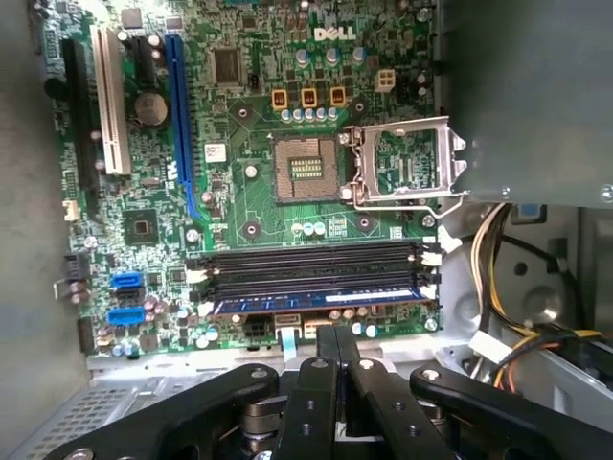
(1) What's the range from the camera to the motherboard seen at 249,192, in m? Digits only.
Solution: 0.249
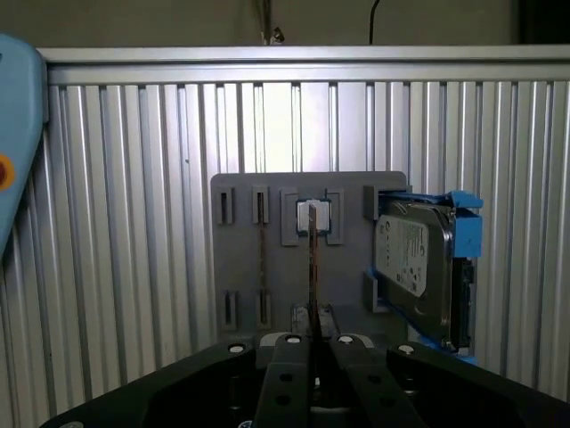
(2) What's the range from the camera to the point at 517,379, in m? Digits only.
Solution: 0.409
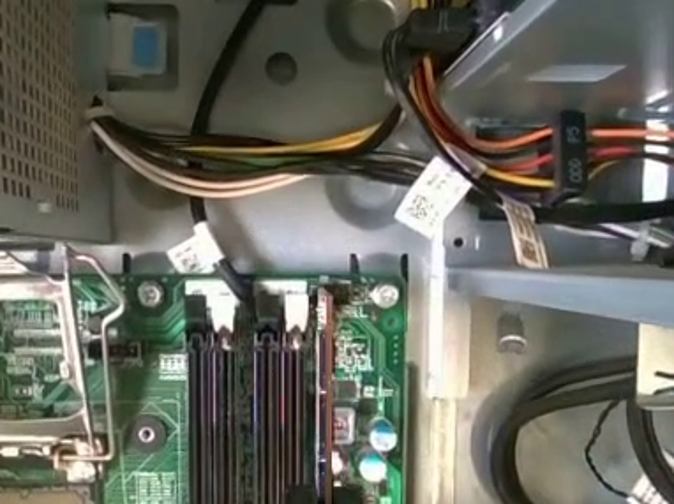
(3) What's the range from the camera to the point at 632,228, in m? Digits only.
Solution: 0.220
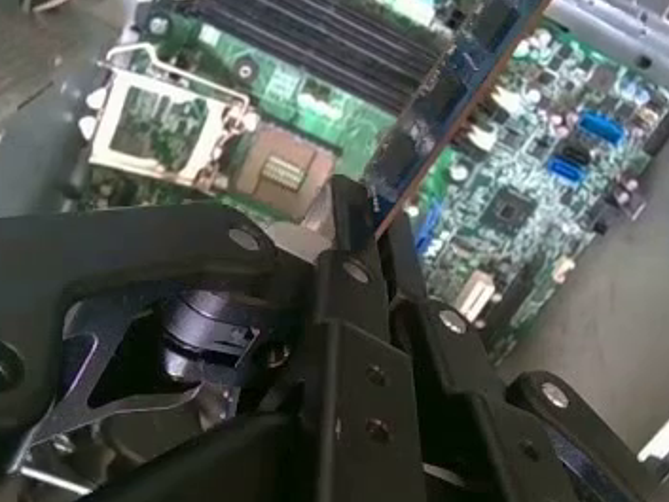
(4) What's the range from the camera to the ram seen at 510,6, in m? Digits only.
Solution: 0.140
